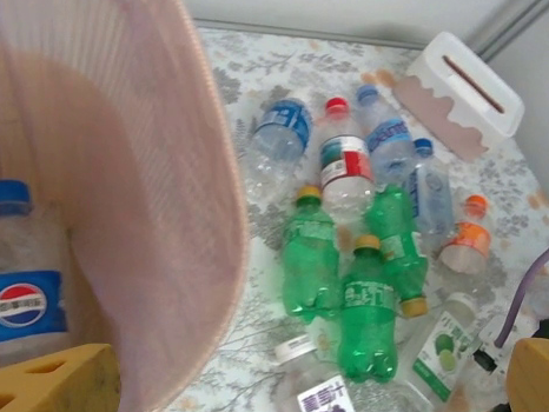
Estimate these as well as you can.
- What depth does the camera see pixel (450, 203) at? Reply in plain English.
- Around 61.1 centimetres.
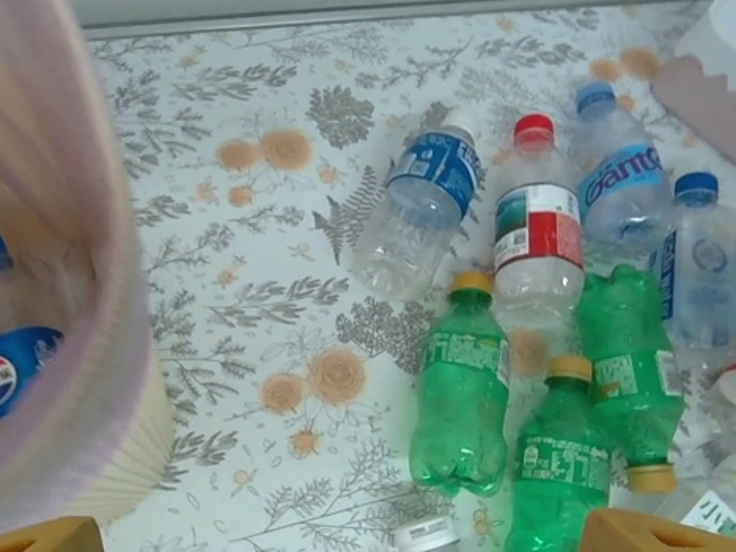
- What depth does the camera see pixel (609, 342) at? Reply in plain English.
- Around 44.5 centimetres.
